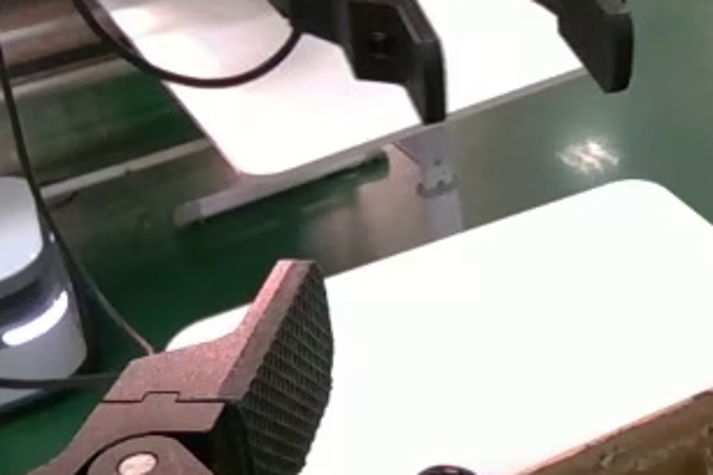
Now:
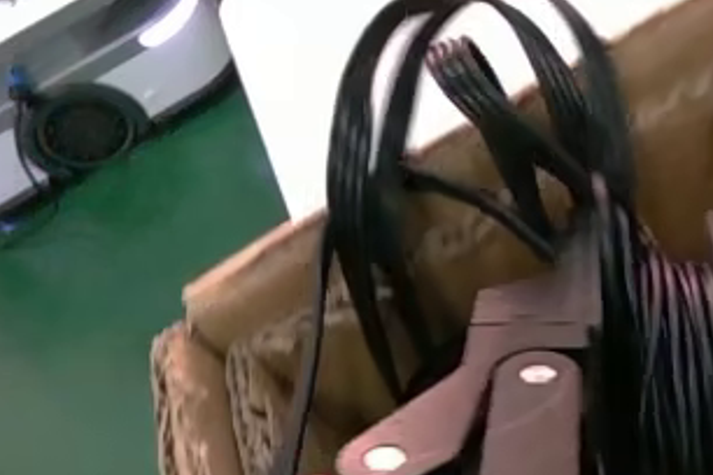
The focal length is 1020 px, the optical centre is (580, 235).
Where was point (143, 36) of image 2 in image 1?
[6, 335]
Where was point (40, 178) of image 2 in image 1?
out of view
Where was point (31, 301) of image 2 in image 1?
out of view
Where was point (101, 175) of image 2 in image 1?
out of view
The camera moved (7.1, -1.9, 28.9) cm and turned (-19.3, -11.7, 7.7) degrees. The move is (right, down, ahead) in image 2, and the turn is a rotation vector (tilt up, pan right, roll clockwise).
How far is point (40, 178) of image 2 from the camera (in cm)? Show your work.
Same point in image 1: out of view, so can't triangulate
Estimated depth ≈ 179.1 cm
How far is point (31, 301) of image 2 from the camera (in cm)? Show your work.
Same point in image 1: out of view, so can't triangulate
Estimated depth ≈ 172.4 cm
